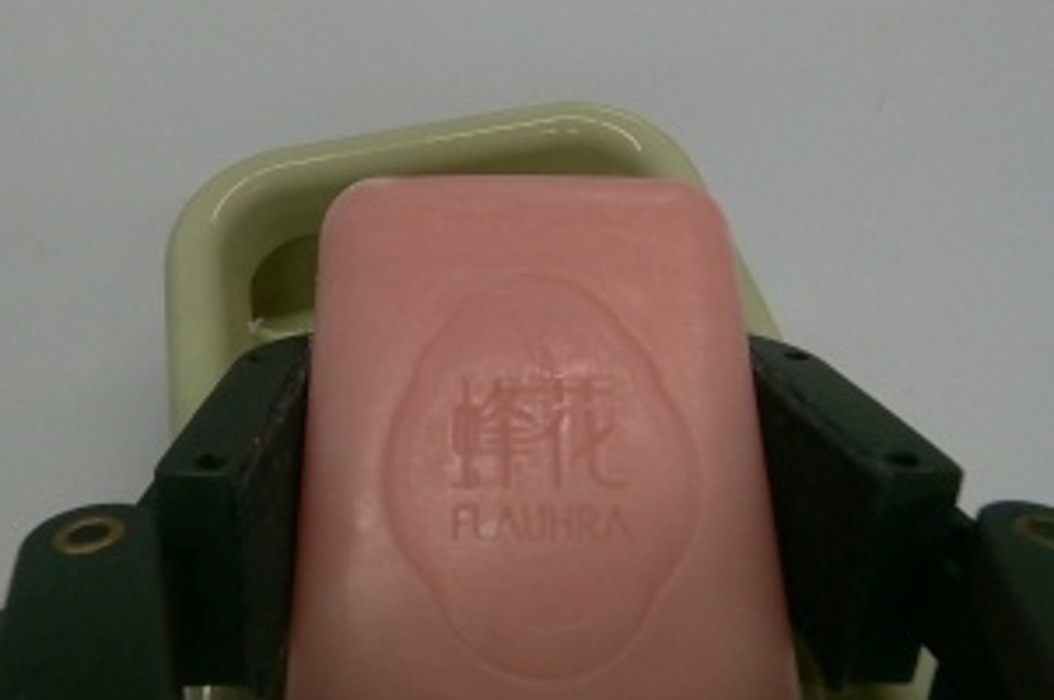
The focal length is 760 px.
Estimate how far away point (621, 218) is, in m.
0.080
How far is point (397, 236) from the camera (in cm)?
8.0
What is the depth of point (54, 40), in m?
0.181
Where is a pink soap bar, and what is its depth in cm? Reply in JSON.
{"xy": [541, 617], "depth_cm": 6.6}
